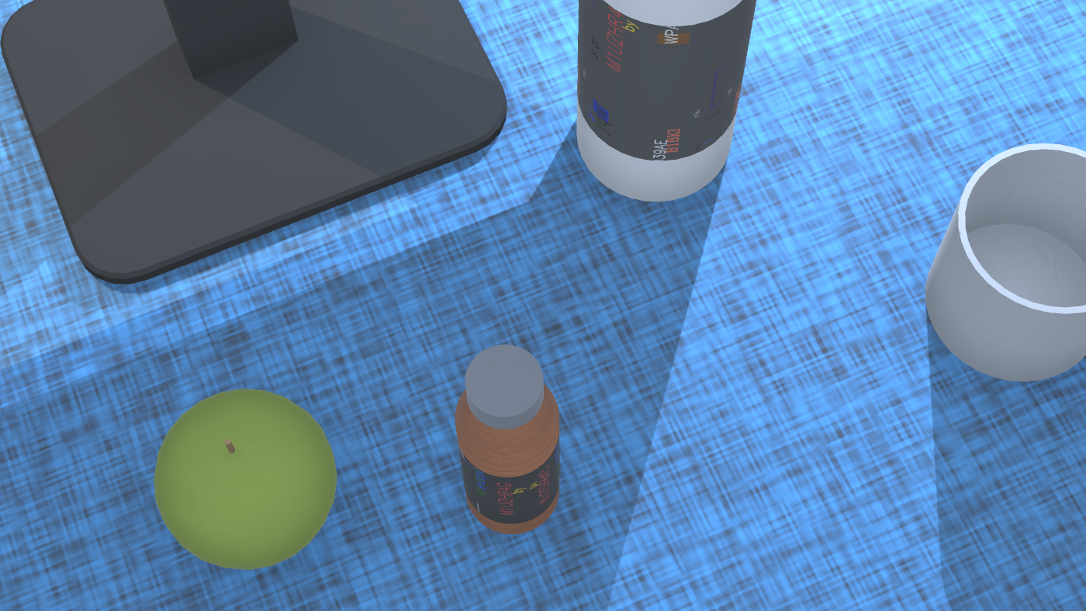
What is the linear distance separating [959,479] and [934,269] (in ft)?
0.317

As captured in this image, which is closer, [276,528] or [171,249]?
[276,528]

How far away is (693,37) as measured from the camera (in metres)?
0.722

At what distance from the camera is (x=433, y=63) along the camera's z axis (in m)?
0.871

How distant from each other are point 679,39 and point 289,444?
9.11 inches

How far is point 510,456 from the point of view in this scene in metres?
0.695

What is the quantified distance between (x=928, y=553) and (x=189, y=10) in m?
0.417

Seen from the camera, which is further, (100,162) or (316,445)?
(100,162)

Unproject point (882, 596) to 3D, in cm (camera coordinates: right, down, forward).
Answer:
(14.8, 12.7, 76.7)

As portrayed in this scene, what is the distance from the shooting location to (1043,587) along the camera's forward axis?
768 millimetres

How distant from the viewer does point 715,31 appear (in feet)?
2.375

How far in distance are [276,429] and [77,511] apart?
11.9cm

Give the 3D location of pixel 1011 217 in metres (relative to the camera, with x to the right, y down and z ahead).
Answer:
(0.221, -0.042, 0.832)

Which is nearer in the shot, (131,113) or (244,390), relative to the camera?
(244,390)

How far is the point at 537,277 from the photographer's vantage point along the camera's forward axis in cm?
83.3

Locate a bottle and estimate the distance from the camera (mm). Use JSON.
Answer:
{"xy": [508, 440], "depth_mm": 687}

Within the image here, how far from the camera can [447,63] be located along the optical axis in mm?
872

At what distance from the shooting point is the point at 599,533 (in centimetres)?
78.0
